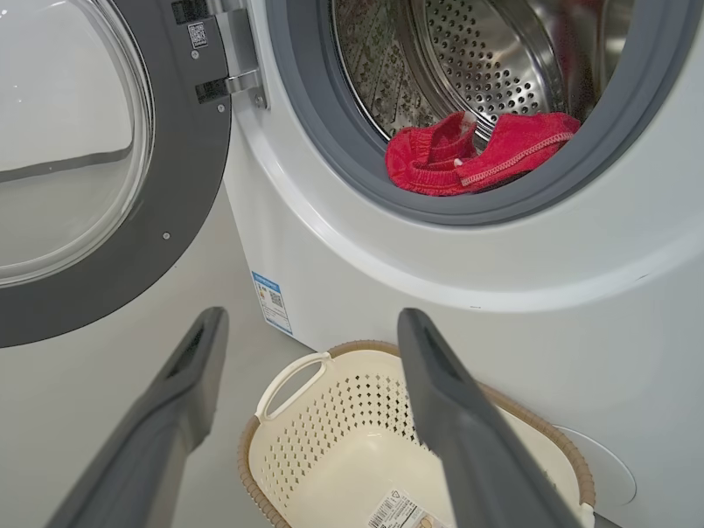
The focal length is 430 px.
- Less than 30 centimetres from the camera: is that where the surface at [335, 380] is?
a. Yes
b. No
- b
- Less than 50 centimetres from the camera: is that where the surface at [516, 68] is?
a. No
b. Yes
- a
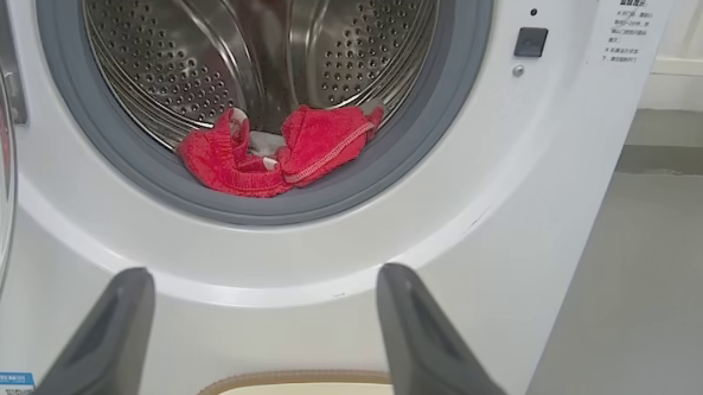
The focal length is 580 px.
- Less than 100 centimetres from the camera: is that where the surface at [353, 354] is?
a. No
b. Yes
- b
- Less than 100 centimetres from the camera: is that where the surface at [543, 322] is?
a. Yes
b. No
- a
